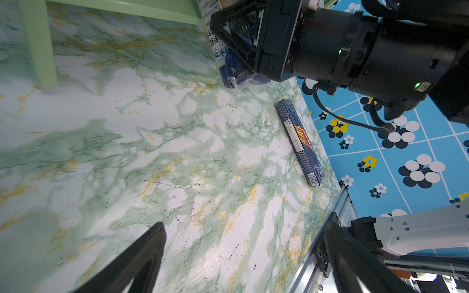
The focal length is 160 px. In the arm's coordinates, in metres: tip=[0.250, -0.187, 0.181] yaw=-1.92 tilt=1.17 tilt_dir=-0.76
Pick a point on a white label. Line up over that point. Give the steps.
White label: pixel (289, 125)
Spot straight below the gripper: (149, 236)
Gap right in the image: about 0.319 m
Gap up in the image: about 0.285 m
Image right, in the arm's axes = (cos(yaw), sin(yaw)) = (cos(-1.92), sin(-1.92)) = (-0.342, -0.940)
Image up, in the arm's axes = (-sin(yaw), cos(yaw)) = (0.940, -0.342)
Move = gap right * image right + gap up * image up = 0.319 * (-0.342, -0.940) + 0.285 * (0.940, -0.342) = (0.159, -0.397) m
New position = tip + move = (0.250, -0.187) + (0.159, -0.397) = (0.409, -0.584) m
Length of the move = sqrt(0.159^2 + (-0.397)^2) = 0.428 m
Lined up before the move (within 0.02 m)? 0.428 >= 0.02, so no
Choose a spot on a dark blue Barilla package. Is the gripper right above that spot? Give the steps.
Dark blue Barilla package: pixel (306, 156)
Spot straight below the gripper: (149, 236)
Gap right in the image: about 0.373 m
Gap up in the image: about 0.202 m
Image right, in the arm's axes = (cos(yaw), sin(yaw)) = (cos(-1.92), sin(-1.92)) = (-0.342, -0.940)
Image up, in the arm's axes = (-sin(yaw), cos(yaw)) = (0.940, -0.342)
Move = gap right * image right + gap up * image up = 0.373 * (-0.342, -0.940) + 0.202 * (0.940, -0.342) = (0.062, -0.420) m
New position = tip + move = (0.250, -0.187) + (0.062, -0.420) = (0.312, -0.607) m
Length of the move = sqrt(0.062^2 + (-0.420)^2) = 0.425 m
Lined up (within 0.02 m)? 0.425 >= 0.02, so no
